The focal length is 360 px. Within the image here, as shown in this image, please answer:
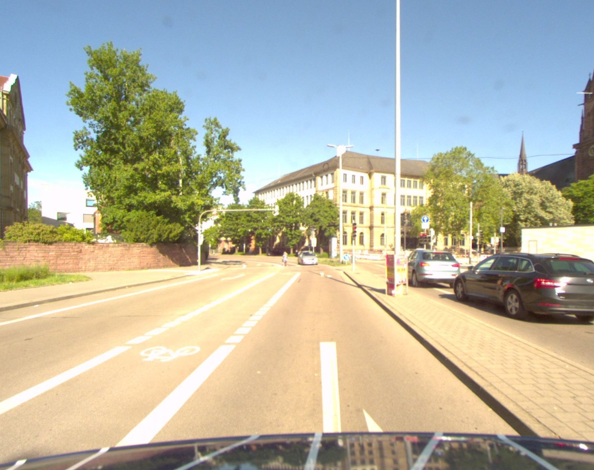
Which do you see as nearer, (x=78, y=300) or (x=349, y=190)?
(x=78, y=300)

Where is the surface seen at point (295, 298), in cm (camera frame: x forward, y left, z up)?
(1260, -1, -228)

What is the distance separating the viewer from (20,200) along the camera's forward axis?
50.5 m

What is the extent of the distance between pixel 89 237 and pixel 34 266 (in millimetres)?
7871

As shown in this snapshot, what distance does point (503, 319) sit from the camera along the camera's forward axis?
804 cm

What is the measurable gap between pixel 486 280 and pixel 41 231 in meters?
27.3

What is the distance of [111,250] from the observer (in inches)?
1128

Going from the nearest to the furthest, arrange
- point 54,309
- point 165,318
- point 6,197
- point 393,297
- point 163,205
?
point 165,318 → point 393,297 → point 54,309 → point 163,205 → point 6,197

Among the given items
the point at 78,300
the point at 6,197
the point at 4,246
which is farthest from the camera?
the point at 6,197

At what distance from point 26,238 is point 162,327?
70.2ft

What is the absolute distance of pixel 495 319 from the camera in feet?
26.7

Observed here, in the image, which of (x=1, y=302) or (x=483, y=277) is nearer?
(x=483, y=277)

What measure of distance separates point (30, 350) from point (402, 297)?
933 cm

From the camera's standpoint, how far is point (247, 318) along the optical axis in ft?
29.7

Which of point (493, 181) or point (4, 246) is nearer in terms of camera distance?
point (4, 246)

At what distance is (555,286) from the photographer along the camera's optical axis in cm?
650

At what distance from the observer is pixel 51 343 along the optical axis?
23.6ft

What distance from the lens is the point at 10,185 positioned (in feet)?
141

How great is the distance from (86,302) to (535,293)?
46.5ft

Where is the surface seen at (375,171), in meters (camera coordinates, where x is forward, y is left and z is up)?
(79.58, -18.07, 14.14)

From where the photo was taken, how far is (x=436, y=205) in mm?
70230

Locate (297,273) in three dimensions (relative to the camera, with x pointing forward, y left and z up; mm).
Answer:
(26613, -187, -2885)

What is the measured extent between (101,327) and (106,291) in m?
8.23
